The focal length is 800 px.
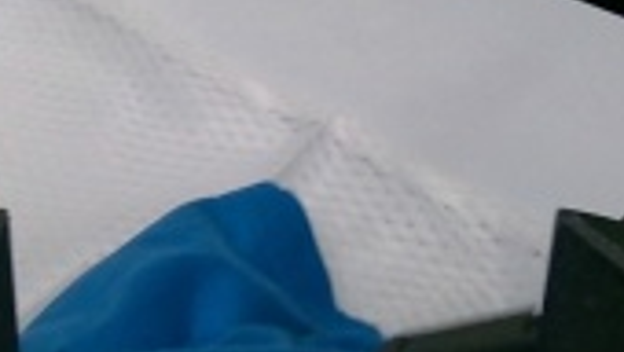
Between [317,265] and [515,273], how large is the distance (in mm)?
74

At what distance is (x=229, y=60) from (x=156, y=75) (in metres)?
0.032

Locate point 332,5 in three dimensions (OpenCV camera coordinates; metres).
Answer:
(0.008, -0.076, 0.367)

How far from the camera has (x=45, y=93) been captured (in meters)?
0.304

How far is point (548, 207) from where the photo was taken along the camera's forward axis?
29.5 cm

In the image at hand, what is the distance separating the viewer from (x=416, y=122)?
31.8cm

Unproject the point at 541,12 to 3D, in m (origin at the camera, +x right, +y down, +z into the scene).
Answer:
(0.100, -0.072, 0.378)

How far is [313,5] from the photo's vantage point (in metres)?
0.365

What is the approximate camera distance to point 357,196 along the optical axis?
0.287 metres

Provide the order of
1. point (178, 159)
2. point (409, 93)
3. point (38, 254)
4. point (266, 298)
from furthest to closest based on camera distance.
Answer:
point (409, 93) → point (178, 159) → point (38, 254) → point (266, 298)

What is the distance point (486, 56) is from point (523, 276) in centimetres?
11.5

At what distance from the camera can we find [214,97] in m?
0.314

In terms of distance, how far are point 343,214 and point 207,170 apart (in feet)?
0.167

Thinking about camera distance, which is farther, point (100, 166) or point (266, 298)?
point (100, 166)

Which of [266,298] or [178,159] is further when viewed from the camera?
[178,159]

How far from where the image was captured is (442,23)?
14.40 inches

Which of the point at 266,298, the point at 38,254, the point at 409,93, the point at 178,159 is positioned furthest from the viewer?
the point at 409,93

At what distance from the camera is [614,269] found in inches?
3.57

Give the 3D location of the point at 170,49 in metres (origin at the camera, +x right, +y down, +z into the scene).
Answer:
(-0.060, -0.053, 0.331)

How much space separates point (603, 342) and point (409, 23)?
285mm

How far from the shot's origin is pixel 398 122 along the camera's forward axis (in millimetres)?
317

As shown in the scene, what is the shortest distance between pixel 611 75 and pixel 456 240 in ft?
0.393
